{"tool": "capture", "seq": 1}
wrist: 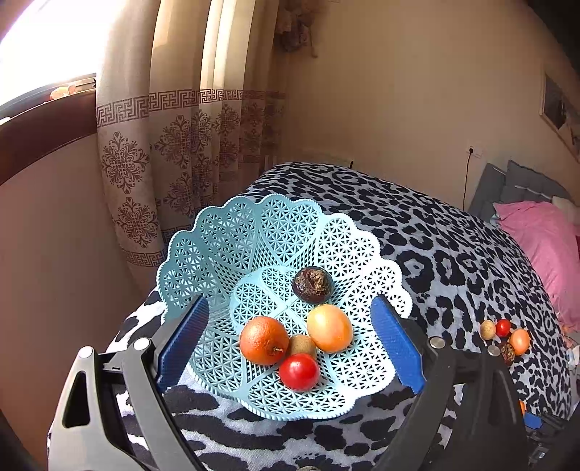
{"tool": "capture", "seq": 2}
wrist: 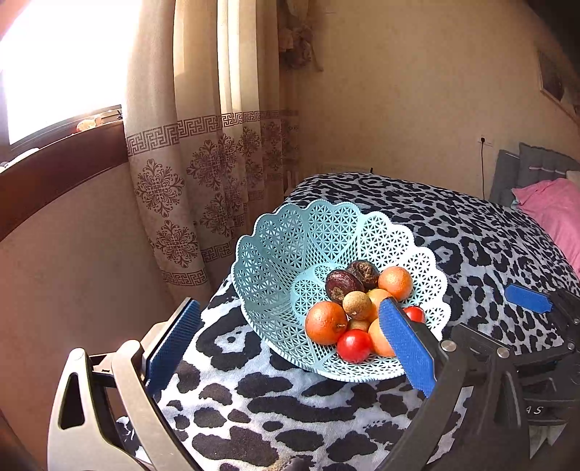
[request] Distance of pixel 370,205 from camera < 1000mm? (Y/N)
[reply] Y
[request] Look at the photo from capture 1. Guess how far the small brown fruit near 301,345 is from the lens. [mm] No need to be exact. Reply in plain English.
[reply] Depth: 161mm.
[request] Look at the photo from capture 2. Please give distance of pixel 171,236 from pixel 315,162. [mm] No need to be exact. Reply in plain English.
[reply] About 1412mm apart.
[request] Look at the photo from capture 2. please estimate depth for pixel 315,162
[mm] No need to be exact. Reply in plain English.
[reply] 1698mm or so.
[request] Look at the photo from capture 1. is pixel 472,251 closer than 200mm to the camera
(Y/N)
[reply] N
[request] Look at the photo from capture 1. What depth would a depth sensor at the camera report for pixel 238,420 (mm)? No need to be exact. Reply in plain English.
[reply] Approximately 115mm.
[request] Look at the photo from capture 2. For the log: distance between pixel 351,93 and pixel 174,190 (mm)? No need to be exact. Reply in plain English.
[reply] About 1467mm, straight-line.
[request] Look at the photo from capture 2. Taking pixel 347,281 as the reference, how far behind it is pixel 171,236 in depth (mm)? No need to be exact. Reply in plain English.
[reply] Pixel 171,236 sits 331mm further back.
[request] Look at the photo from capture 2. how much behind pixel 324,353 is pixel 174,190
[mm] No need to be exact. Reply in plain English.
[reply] by 303mm
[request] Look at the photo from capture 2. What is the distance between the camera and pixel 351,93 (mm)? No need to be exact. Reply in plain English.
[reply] I'd say 1335mm.
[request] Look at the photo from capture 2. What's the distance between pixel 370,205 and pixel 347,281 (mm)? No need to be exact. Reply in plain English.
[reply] 253mm or so.
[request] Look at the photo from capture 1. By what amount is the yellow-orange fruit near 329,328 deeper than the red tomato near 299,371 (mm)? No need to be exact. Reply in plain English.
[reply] The gap is 36mm.
